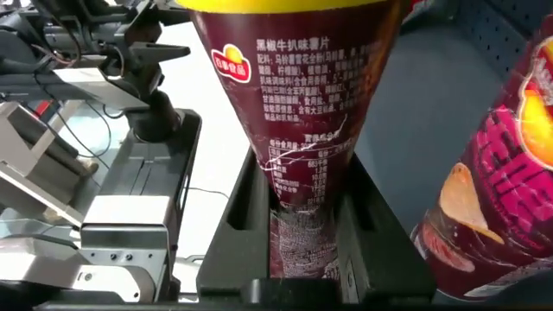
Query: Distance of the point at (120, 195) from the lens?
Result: 19.1 inches.
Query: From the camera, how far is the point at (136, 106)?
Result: 18.9 inches.
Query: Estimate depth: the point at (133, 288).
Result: 15.8 inches.
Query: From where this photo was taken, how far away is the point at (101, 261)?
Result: 17.5 inches.
